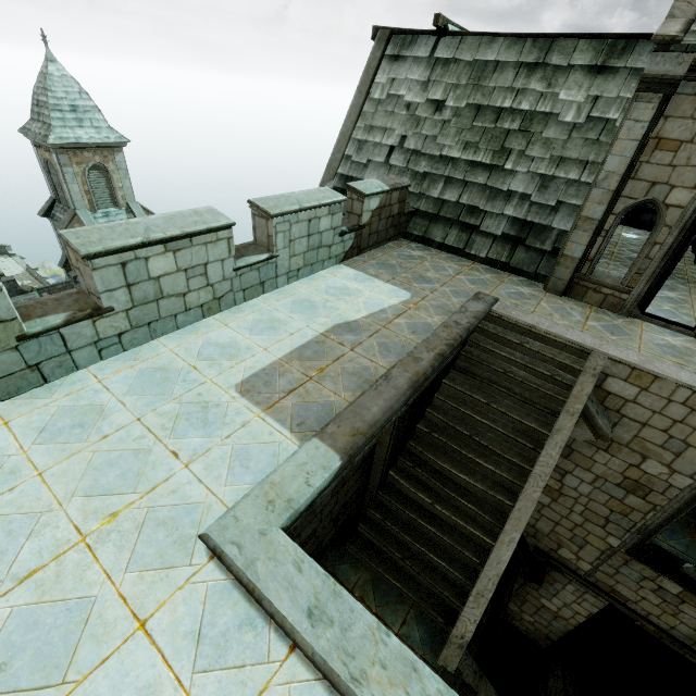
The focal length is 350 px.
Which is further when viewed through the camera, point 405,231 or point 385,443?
point 405,231

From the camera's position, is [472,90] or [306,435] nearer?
[306,435]

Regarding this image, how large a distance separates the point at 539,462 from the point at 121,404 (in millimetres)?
6976

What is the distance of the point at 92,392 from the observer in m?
4.80

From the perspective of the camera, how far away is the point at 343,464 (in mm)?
4242

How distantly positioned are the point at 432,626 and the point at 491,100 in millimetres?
13348

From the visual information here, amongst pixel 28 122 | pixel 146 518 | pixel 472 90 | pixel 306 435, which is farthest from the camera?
pixel 28 122

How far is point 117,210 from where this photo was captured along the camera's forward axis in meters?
31.0

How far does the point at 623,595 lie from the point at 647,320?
23.2ft

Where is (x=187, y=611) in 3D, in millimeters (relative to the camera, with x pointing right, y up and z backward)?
(-1355, -2228, -2939)

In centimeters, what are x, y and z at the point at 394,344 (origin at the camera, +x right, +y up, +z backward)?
(86, 7, -644)

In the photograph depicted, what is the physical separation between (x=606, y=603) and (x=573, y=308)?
26.4ft

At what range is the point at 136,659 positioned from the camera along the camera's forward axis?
2.67m

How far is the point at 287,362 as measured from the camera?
5715 mm

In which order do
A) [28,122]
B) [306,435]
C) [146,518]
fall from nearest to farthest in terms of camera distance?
[146,518], [306,435], [28,122]

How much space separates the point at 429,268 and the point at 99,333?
764cm

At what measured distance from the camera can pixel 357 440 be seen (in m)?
4.45

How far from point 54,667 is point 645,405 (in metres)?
9.15

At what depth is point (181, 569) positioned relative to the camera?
3.19m

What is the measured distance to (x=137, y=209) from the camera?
104 feet

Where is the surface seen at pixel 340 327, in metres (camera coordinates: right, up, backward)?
(-0.14, 0.39, -6.71)

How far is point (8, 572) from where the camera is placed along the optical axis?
120 inches
